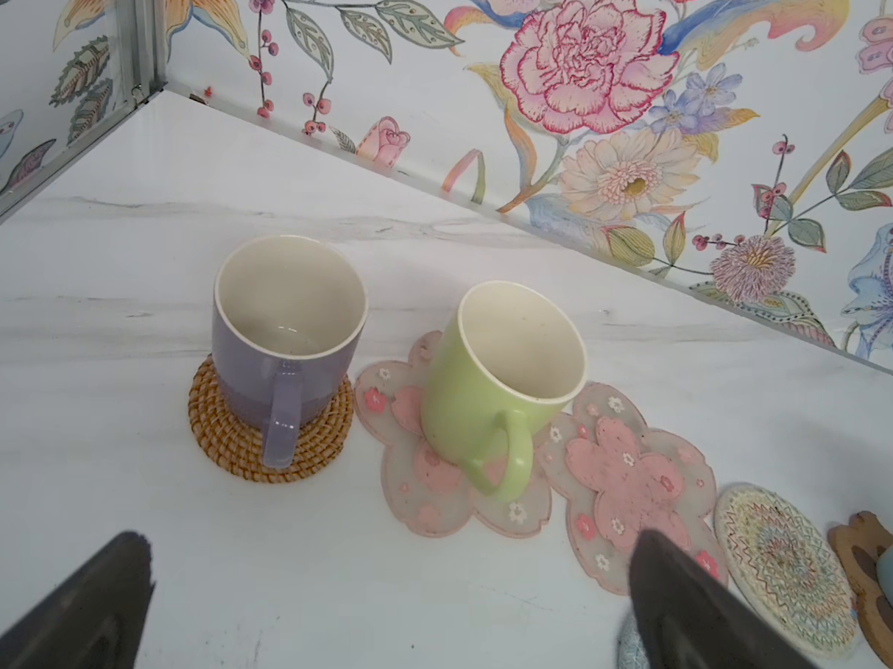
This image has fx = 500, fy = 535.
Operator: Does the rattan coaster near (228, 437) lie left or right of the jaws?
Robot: Left
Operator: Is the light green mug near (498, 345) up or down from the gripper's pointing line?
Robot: Down
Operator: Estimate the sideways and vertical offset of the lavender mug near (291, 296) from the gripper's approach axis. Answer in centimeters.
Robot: 6.3 cm left, 7.2 cm down
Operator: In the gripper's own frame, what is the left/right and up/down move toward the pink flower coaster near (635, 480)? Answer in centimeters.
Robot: 19.0 cm right, 20.9 cm down
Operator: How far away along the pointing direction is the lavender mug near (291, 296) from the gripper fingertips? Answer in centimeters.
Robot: Roughly 23.5 cm
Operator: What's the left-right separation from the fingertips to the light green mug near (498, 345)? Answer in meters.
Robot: 0.078 m right
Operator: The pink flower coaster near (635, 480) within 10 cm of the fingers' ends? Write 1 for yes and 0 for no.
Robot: 0
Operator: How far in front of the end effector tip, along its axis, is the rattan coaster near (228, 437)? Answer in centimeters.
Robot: Roughly 17.3 cm
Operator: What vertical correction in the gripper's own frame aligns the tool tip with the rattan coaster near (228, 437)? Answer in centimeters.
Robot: 13.1 cm down
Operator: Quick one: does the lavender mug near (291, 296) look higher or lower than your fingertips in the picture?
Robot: Higher
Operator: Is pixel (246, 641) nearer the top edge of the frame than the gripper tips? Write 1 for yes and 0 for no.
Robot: 0
